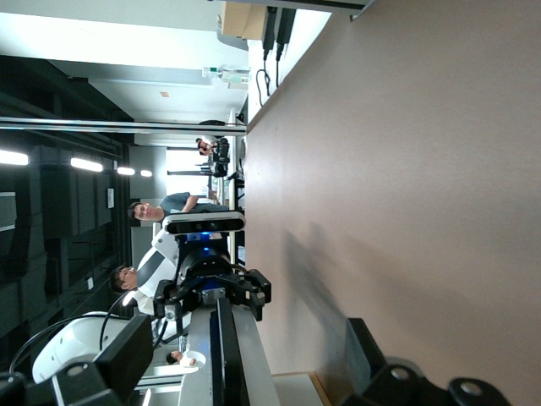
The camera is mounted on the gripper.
Question: whats closer to the camera the spot at pixel (143,372) or the spot at pixel (308,45)
Answer: the spot at pixel (143,372)

Question: how far is the spot at pixel (143,372) from the spot at pixel (135,360) in real life
Measure in cm. No need to be exact. Say it as you would aloud.
Answer: one centimetre

Question: Let me know the depth of the spot at pixel (135,360). Measure in cm. No need to be exact. Say it as you would aloud.
Answer: thirteen centimetres

Question: Depth reading at the spot at pixel (126,315)? Measure in cm. No need to be exact. Say it as you would aloud.
Answer: sixty-seven centimetres

